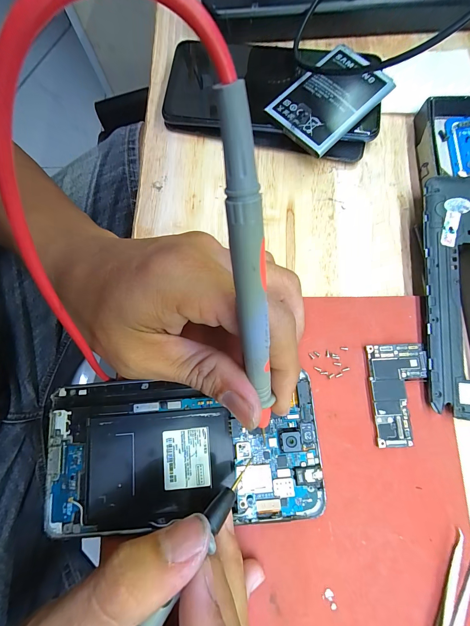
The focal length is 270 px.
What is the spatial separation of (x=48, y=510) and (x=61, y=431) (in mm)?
39

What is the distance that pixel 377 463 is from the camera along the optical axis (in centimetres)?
14.9

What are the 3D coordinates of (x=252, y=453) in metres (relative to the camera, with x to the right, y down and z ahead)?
(0.009, 0.077, 0.147)

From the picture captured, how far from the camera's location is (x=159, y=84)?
0.708 feet

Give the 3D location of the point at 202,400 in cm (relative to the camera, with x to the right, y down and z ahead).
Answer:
(-1.8, 4.9, 15.3)

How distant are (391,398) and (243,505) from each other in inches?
3.93

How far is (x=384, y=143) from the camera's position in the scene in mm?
200

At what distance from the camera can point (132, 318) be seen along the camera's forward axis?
0.344 ft

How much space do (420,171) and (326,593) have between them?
26.3cm

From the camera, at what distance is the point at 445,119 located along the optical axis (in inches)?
7.61

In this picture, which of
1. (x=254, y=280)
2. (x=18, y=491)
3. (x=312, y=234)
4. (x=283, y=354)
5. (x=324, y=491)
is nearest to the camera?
(x=254, y=280)

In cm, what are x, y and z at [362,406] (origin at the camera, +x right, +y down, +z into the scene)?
(7.3, 5.4, 15.5)

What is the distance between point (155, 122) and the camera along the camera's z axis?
0.21 metres

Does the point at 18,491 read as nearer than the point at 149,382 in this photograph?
No

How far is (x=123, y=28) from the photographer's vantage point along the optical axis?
64.1 cm

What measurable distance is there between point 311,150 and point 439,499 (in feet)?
0.73

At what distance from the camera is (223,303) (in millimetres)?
98

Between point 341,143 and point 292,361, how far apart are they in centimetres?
16.8

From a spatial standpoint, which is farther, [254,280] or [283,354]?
[283,354]

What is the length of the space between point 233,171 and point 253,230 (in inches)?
0.57

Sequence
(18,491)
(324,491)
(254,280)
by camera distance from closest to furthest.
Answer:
(254,280) < (324,491) < (18,491)

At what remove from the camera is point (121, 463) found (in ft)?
0.50

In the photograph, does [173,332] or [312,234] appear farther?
[312,234]
